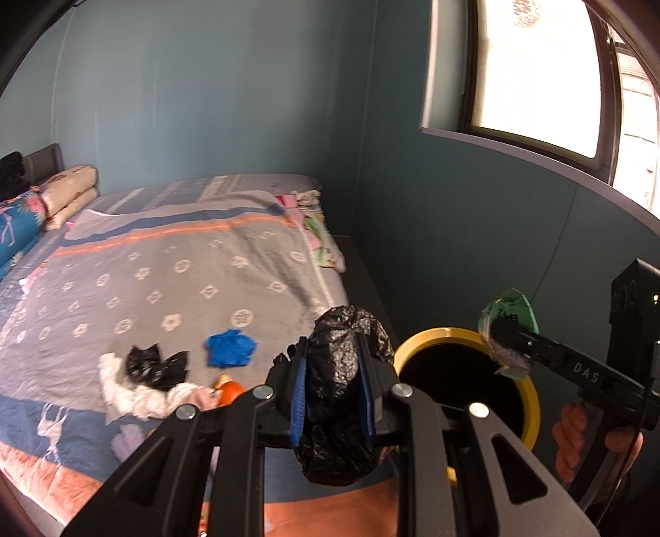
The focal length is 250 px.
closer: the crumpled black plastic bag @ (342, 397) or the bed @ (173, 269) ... crumpled black plastic bag
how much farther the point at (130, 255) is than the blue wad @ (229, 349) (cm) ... 22.3
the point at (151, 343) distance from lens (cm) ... 39.9
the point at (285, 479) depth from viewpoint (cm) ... 24.3
